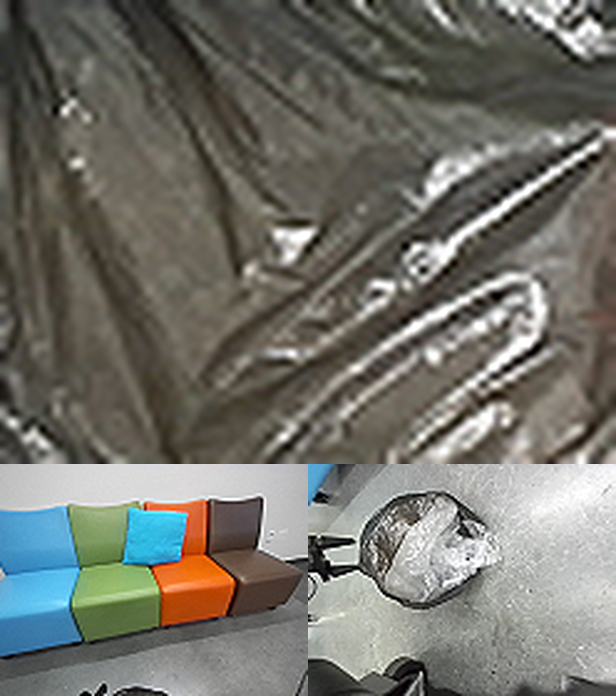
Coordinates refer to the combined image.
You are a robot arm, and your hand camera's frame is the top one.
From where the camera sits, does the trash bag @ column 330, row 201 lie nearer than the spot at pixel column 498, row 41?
Yep
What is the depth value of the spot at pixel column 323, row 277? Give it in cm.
~13.9 cm
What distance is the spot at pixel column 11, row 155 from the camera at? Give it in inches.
~5.8 in
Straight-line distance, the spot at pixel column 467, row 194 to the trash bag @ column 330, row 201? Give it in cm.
~2.9 cm
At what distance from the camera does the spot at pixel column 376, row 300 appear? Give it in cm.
~13.8 cm
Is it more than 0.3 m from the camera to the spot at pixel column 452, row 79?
Nope
